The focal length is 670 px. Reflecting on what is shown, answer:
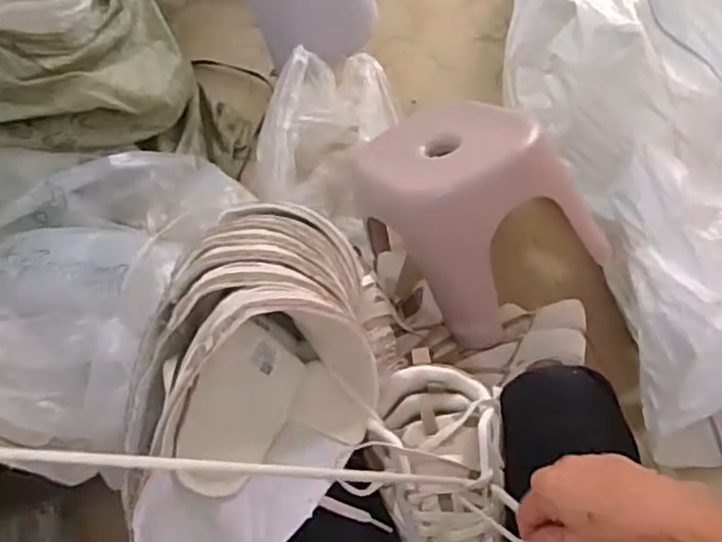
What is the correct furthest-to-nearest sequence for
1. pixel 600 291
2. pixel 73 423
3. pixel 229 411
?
pixel 600 291, pixel 73 423, pixel 229 411

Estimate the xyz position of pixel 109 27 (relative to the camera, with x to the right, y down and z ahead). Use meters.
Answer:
(-0.360, -0.350, 1.030)

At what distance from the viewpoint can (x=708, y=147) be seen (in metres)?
0.906

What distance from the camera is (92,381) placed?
79.7cm

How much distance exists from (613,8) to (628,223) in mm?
326

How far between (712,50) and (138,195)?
842mm

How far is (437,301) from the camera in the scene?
2.668 ft

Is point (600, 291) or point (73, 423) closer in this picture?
point (73, 423)

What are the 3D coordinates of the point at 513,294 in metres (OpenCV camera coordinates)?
(0.231, 0.036, 0.983)

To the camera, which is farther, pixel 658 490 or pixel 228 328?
pixel 228 328

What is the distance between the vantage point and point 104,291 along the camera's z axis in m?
0.863

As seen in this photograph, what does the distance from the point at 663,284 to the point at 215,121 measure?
0.805 m

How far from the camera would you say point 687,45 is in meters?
0.942

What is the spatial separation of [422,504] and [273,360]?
167 mm

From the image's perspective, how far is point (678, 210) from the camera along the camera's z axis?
0.850 metres

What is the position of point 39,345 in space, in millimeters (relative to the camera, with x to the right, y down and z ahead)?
(-388, 93, 852)

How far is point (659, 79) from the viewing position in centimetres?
92.3

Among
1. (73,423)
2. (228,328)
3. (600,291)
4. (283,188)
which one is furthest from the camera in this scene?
(283,188)

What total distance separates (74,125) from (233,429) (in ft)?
1.996

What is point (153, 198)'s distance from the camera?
1003 mm

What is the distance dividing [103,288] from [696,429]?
792mm

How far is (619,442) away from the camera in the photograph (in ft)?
1.817

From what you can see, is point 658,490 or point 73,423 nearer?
point 658,490
